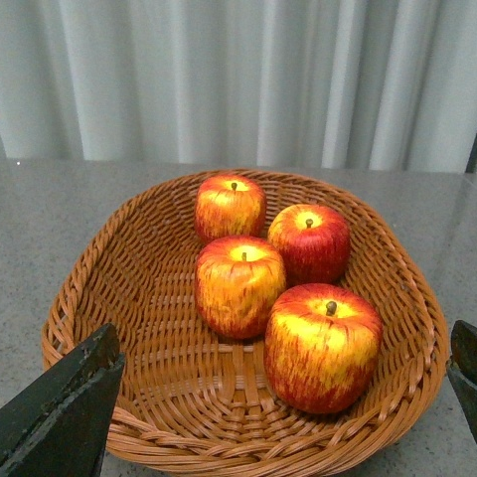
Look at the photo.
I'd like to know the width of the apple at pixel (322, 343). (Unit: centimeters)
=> approx. 6.3 cm
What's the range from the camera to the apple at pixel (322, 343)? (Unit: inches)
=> approx. 8.0 in
